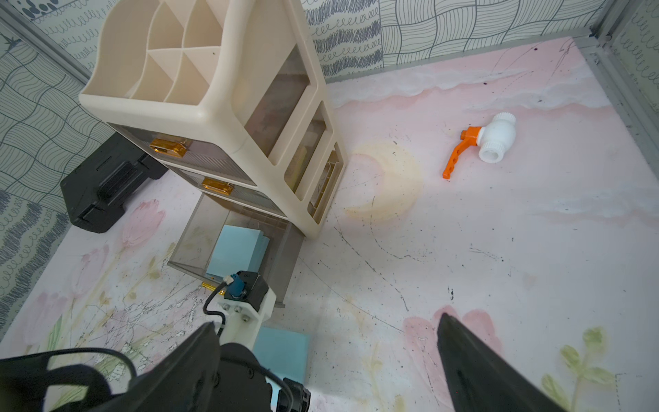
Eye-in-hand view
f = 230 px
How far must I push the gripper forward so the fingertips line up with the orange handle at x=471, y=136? 296 mm
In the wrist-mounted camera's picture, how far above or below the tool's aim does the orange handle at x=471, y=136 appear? up 13 mm
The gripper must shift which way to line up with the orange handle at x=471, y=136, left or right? right
